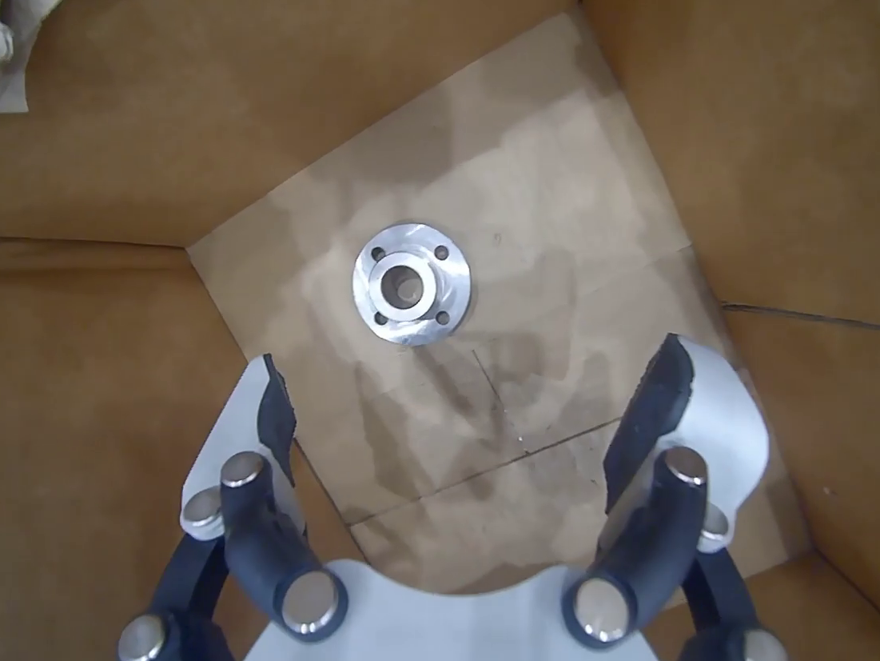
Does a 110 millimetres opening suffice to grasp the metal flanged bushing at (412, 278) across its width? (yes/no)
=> Yes
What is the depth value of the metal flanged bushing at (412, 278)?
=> 186 millimetres
